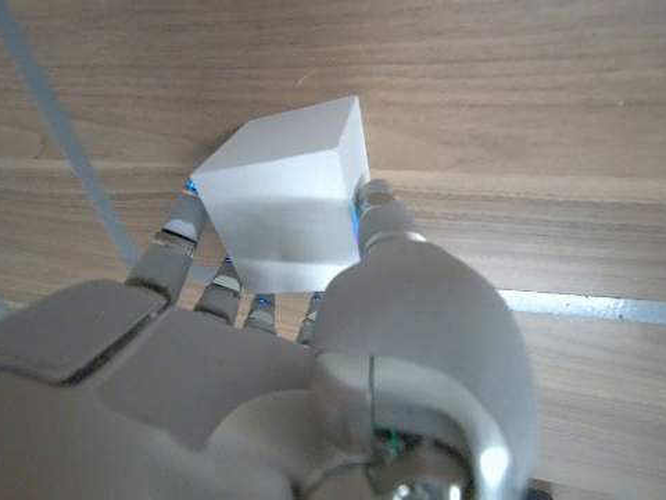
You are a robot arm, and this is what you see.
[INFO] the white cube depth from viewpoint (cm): 13
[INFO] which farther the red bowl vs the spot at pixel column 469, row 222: Red bowl not found
